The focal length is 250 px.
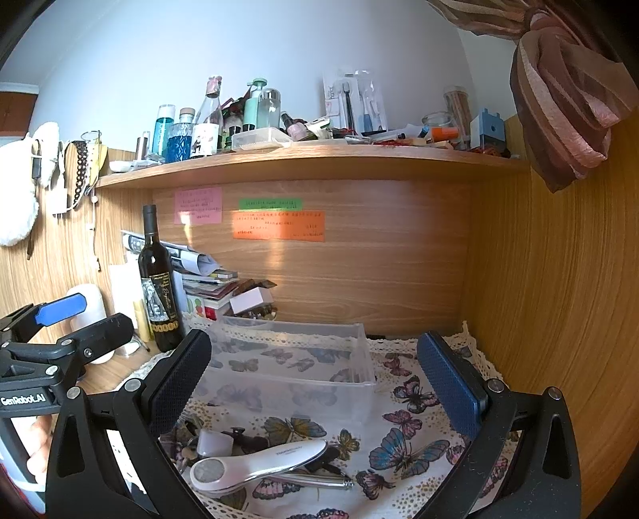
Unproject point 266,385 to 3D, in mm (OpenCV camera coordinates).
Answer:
(-57, 145, 269)

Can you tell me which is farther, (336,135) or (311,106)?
(311,106)

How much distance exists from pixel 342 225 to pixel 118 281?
1.680 ft

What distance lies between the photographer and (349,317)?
54.2 centimetres

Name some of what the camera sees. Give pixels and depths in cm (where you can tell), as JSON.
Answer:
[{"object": "metal pen", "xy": [316, 479]}, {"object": "dark wine bottle", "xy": [158, 288], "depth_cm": 39.2}, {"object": "white foot file", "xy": [260, 465], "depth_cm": 18.0}, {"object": "small white cube", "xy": [214, 441], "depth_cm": 20.0}, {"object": "empty clear plastic box", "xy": [296, 359]}]

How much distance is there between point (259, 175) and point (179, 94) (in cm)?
43.7

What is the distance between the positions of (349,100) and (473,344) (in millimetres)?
521

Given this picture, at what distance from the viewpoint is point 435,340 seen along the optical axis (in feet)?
0.303

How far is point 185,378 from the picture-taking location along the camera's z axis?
0.253 ft

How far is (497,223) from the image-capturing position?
1.072ft

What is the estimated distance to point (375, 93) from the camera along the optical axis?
15.69 inches

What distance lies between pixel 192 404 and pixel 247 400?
0.296 feet

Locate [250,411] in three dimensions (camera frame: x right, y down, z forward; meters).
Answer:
(-0.086, 0.200, 0.287)

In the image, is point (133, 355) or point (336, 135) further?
point (133, 355)

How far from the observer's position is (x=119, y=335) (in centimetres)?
10.5

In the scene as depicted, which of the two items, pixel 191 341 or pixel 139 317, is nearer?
pixel 191 341

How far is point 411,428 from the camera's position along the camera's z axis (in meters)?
0.255

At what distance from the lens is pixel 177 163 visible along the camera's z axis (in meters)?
0.304
